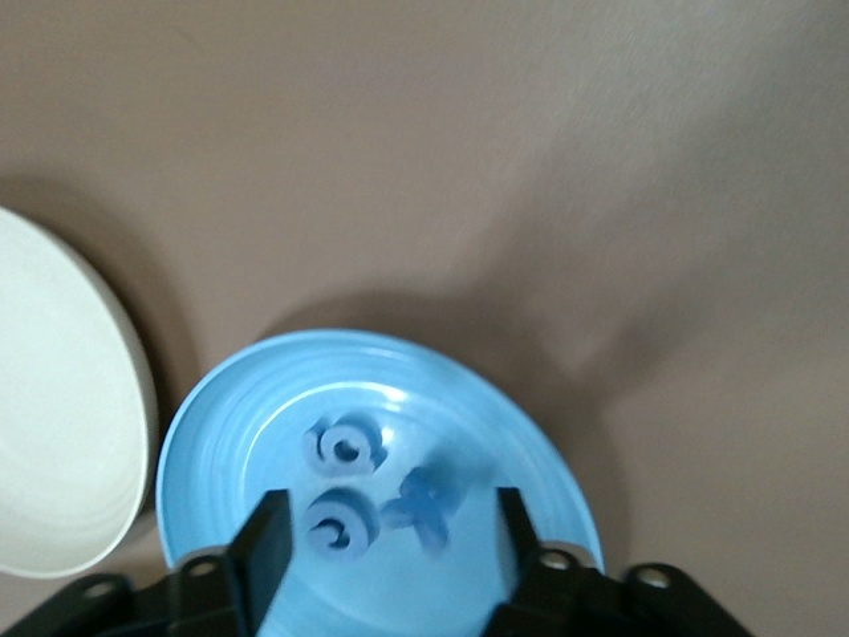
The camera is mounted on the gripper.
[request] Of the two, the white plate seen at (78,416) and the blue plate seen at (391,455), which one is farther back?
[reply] The white plate is farther.
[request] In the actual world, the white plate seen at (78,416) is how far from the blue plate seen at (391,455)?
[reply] 18.1 centimetres or so.
